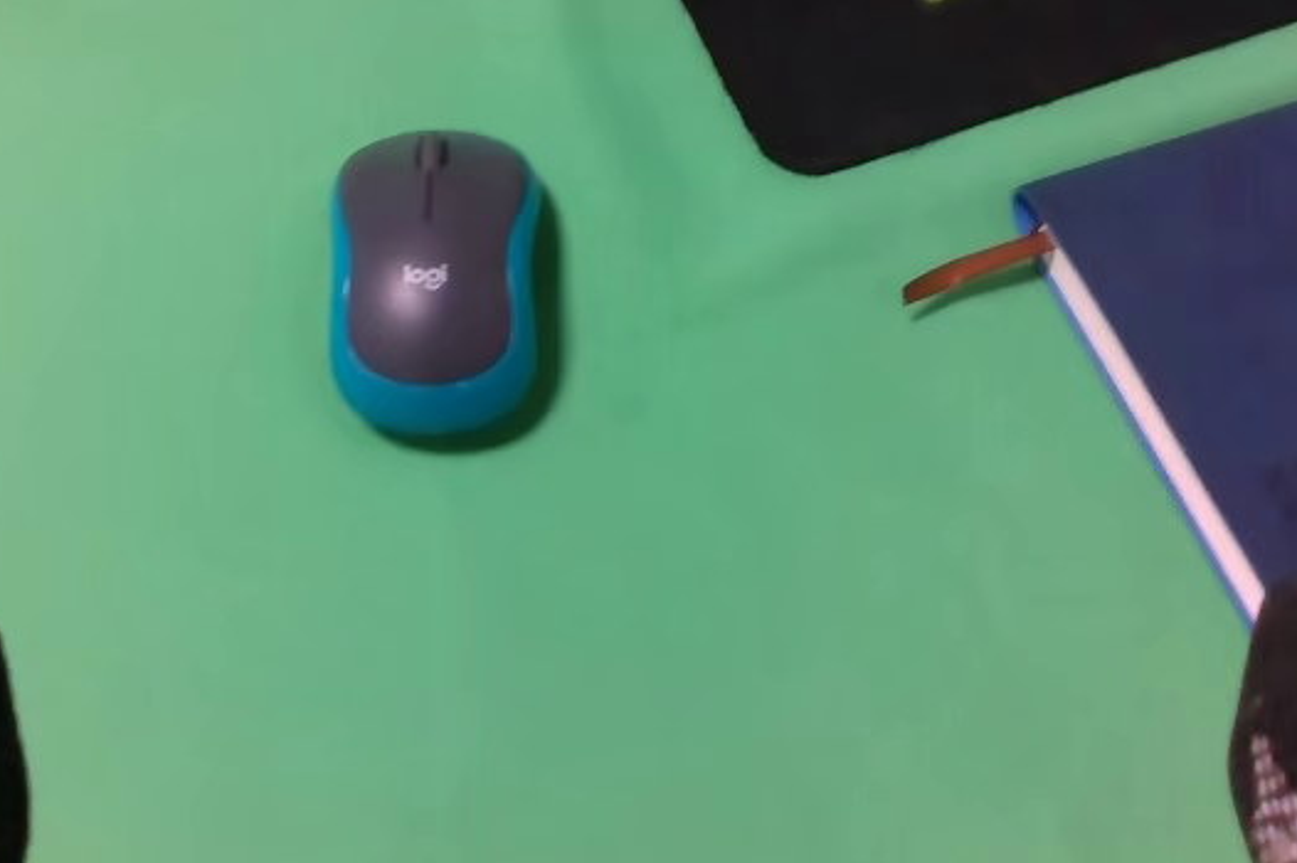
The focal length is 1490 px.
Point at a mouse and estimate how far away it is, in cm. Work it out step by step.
Pixel: (437, 208)
Opposite edges: (432, 435), (439, 132)
Span in the image = √((439 − 432)² + (435 − 132)²) = 303 px
Real span ≈ 8.6 cm
Depth = focal length × real span ÷ span in the image = 1490 × 8.6 ÷ 303 = 42.3 cm
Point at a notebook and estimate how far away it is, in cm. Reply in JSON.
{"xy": [1192, 247], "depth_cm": 42.0}
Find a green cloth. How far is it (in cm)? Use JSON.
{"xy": [832, 617], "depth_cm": 38.3}
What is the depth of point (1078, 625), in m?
0.382
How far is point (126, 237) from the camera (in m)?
0.438
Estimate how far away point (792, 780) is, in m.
0.364
